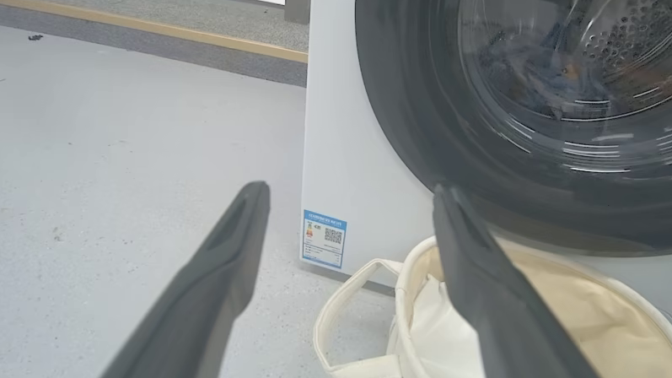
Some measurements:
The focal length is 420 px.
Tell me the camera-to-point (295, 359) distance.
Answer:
approx. 61.6 cm
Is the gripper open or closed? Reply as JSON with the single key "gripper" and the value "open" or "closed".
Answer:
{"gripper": "open"}
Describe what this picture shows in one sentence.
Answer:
Two dark gripper fingers reach toward a cream-coloured basket with a loop handle, in front of a white front-loading washing machine with a blue and white sticker near its bottom corner.
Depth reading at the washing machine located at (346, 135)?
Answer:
approx. 52.4 cm
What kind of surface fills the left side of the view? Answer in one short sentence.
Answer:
It is a smooth, light grey floor.
